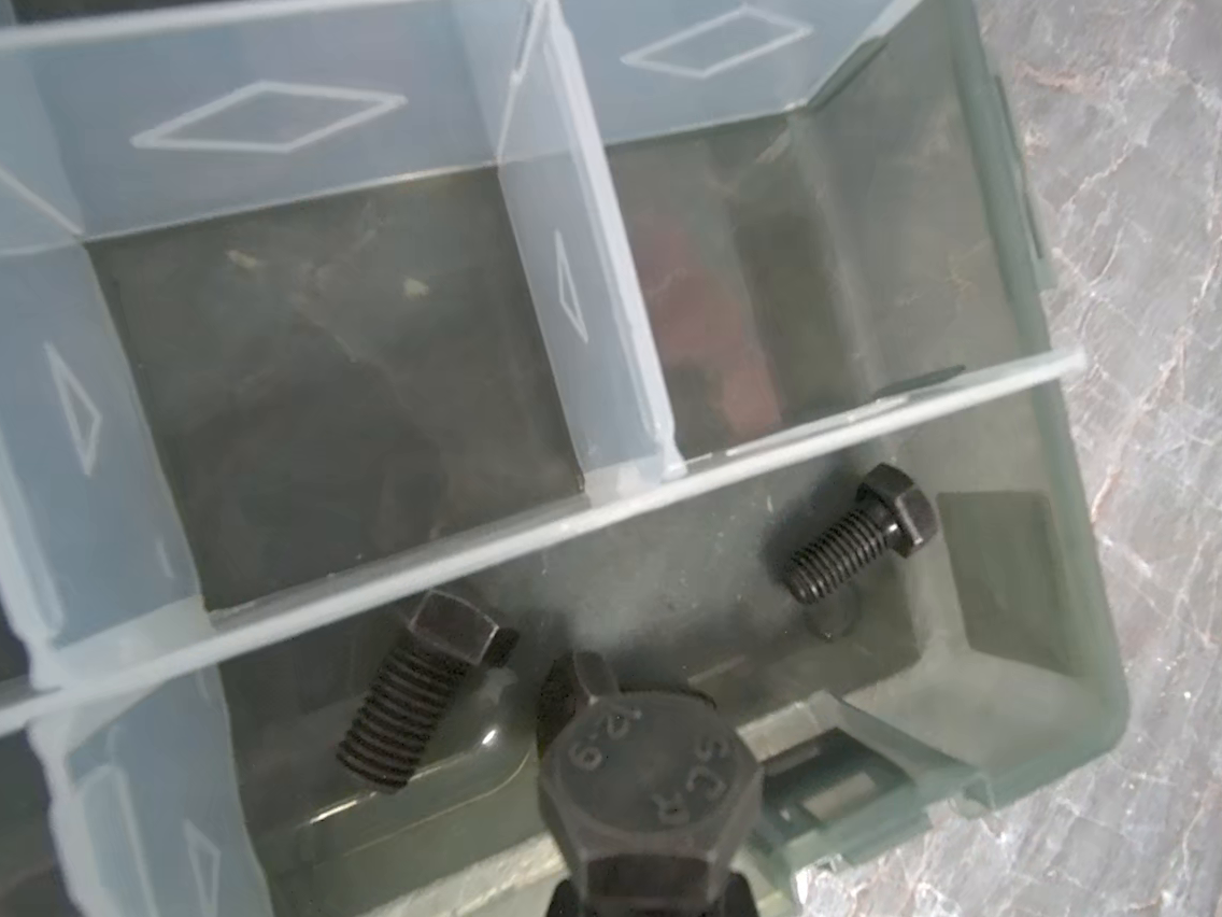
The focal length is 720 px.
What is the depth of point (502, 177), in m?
0.14
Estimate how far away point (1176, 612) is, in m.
0.20
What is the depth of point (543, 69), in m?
0.10
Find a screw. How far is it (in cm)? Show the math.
Location: (890, 522)
Endpoints: (802, 603), (918, 487)
Size in pixels = √((918 - 802)² + (603 - 487)²) = 164 px
Real size ≈ 3.7 cm
Depth = focal length × real size / size in pixels = 720 × 3.7 / 164 = 16.2 cm
